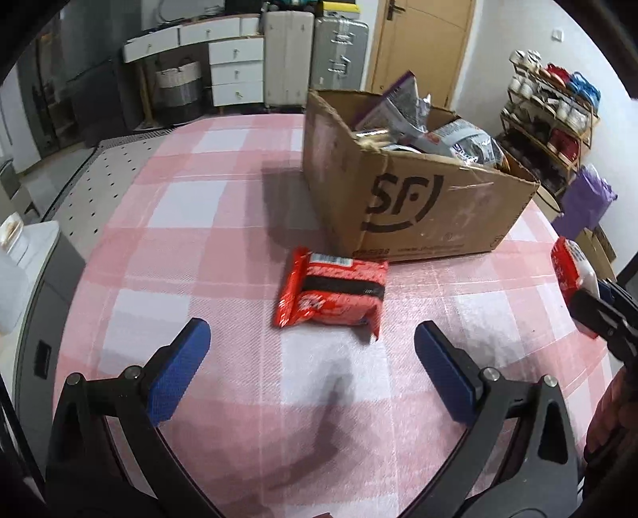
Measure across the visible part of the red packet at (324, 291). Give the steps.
True size ≈ 8.5 cm
Edges: (282, 286), (383, 299)
Size in pixels = √((383 − 282)² + (299 − 286)²) = 102 px
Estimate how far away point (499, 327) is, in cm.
20.1
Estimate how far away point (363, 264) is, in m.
0.206
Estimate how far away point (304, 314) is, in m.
0.186
